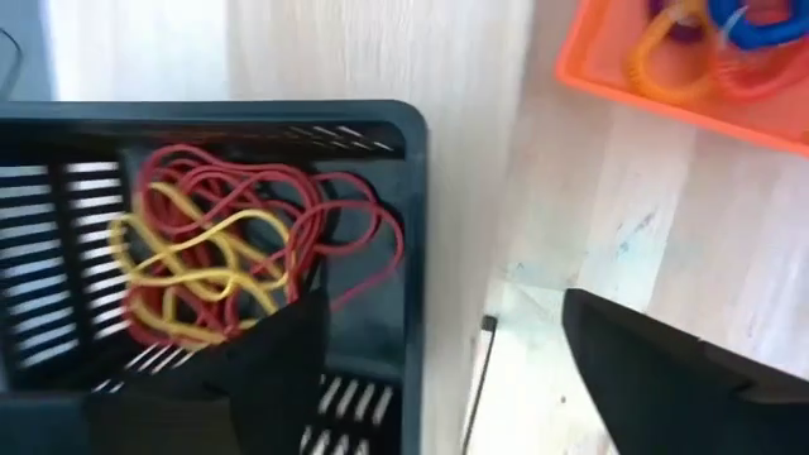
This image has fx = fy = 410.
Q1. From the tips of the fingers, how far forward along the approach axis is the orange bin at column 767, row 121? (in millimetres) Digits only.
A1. 140

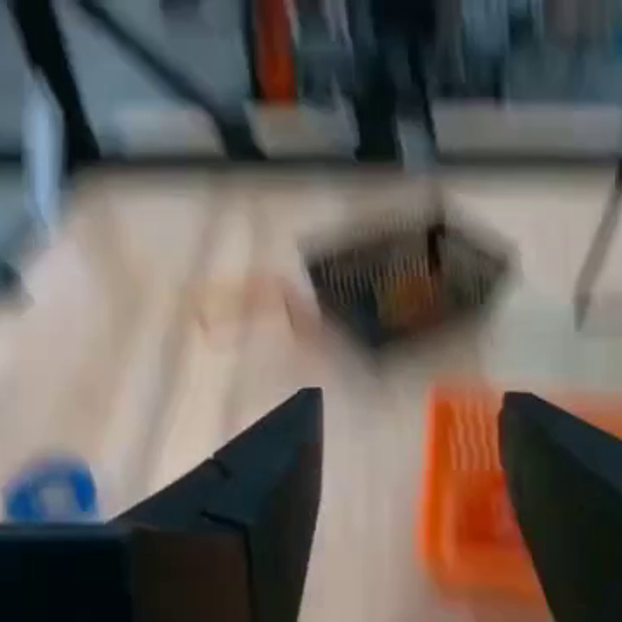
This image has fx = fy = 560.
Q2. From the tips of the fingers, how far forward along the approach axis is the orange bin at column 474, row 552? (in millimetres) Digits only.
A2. 141

